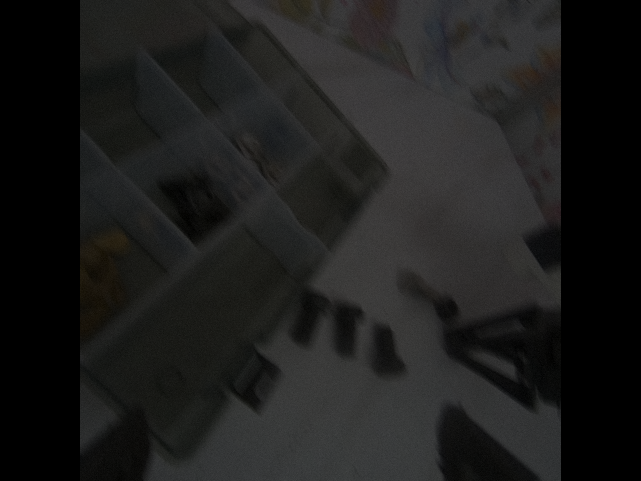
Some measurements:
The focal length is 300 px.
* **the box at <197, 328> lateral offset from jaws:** 6.7 centimeters to the left
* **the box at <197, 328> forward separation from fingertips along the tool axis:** 10.6 centimeters
